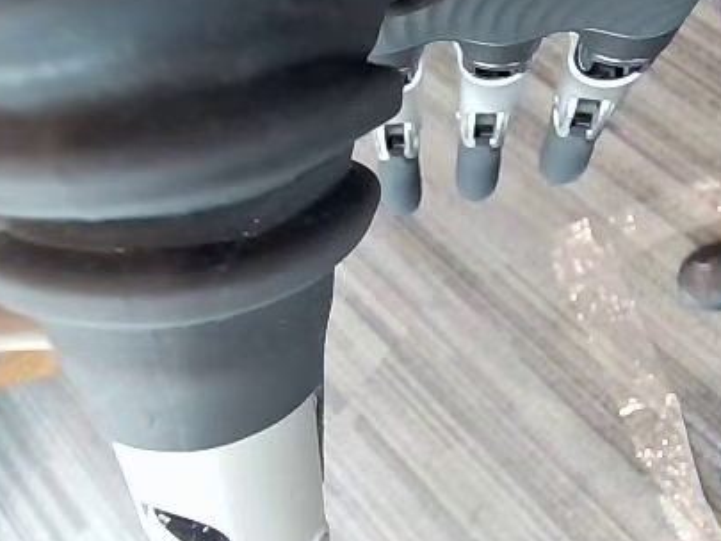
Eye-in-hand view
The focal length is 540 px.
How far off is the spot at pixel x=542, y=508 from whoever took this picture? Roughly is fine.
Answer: Roughly 24in.
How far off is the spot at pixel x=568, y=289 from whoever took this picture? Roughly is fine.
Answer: Roughly 23in.
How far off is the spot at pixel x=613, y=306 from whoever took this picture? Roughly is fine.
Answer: Roughly 22in.
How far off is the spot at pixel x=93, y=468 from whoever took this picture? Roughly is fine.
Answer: Roughly 41in.
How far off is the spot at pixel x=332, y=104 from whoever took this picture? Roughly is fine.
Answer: Roughly 2in.
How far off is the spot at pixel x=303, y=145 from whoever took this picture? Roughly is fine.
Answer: Roughly 2in.
